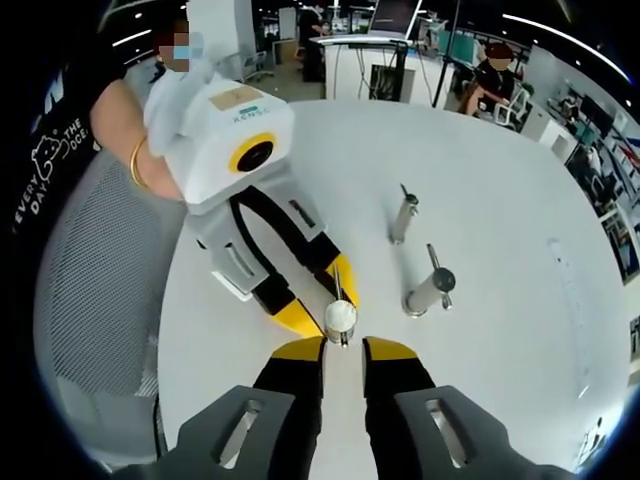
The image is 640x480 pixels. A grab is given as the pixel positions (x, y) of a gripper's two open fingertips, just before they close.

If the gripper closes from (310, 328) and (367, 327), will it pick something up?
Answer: Yes

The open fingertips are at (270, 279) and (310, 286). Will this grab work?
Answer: No

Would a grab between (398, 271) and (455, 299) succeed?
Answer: Yes

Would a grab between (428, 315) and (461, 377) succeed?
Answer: No

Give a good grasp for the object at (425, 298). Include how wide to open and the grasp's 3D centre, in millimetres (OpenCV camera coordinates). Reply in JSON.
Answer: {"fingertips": [[407, 253], [442, 324]], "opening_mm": 68, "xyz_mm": [74, 36, 158]}

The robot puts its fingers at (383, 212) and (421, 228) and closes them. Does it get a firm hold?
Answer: Yes

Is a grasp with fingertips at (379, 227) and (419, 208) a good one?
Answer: Yes

